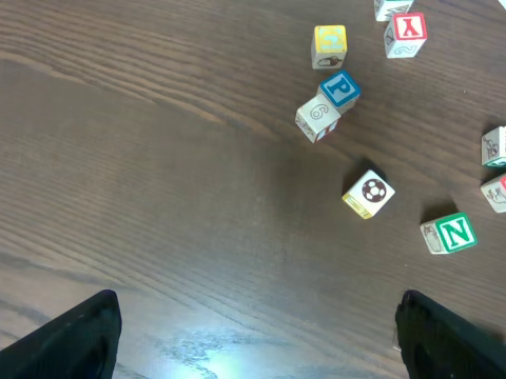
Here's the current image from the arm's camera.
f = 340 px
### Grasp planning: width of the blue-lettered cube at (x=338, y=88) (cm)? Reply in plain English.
It measures about 3.4 cm.

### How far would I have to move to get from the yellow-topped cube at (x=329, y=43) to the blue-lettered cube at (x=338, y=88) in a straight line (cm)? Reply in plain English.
5.0 cm

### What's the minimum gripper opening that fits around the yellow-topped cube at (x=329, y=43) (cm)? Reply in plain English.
My estimate is 3.3 cm.

